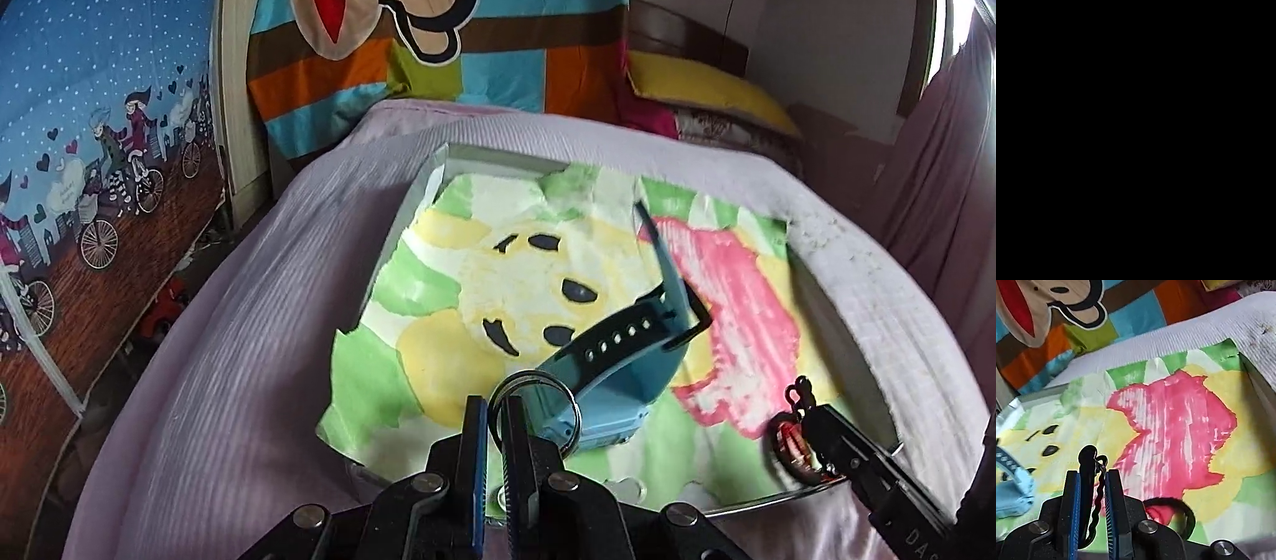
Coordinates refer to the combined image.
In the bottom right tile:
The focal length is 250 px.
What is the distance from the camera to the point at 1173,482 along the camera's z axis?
0.21m

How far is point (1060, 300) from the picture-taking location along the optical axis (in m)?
1.24

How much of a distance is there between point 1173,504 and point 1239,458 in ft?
0.23

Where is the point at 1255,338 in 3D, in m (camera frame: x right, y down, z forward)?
(0.185, -0.118, 0.339)

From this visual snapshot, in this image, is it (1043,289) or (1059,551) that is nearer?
(1059,551)

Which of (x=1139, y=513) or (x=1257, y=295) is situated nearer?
(x=1139, y=513)

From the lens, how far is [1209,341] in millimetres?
376

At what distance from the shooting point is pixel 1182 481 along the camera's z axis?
0.20 meters

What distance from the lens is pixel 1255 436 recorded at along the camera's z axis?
0.22m

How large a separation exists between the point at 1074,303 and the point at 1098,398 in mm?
1159

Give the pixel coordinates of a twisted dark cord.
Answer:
[1097,506]

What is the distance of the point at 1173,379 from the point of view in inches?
12.49

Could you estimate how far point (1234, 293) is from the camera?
95.7 cm

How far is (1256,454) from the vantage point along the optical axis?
7.91 inches

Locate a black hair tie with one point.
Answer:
[1176,506]

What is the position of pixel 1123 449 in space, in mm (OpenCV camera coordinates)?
(-12, 31, 260)

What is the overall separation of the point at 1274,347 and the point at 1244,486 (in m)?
0.22

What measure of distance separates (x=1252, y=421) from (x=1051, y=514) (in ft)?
0.69
